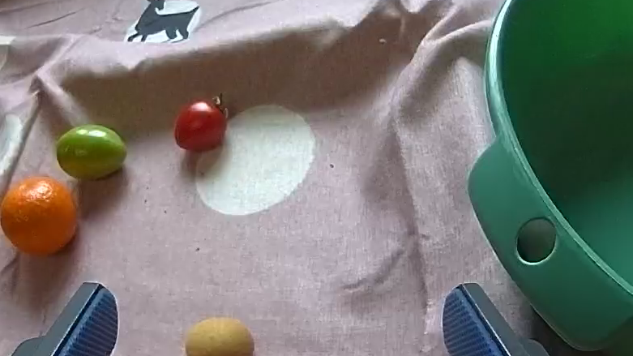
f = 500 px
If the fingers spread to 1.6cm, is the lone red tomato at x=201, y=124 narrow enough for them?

no

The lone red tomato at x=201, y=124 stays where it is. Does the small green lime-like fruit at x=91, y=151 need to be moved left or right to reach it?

right

